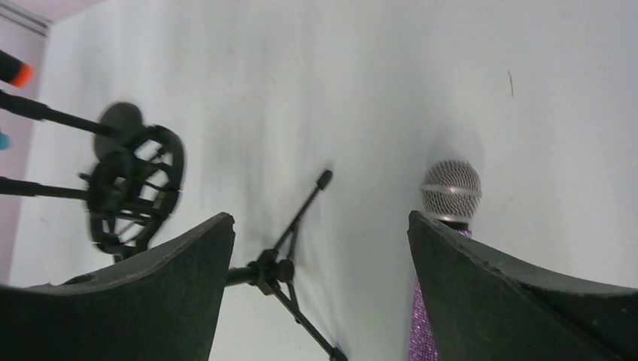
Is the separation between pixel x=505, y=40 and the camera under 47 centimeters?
Yes
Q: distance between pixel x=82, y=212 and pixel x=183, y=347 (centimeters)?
58.3
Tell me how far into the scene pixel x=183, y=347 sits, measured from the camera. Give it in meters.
0.095
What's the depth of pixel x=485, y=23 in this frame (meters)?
0.314
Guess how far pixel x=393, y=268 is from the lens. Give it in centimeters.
31.6
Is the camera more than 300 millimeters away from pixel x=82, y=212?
Yes
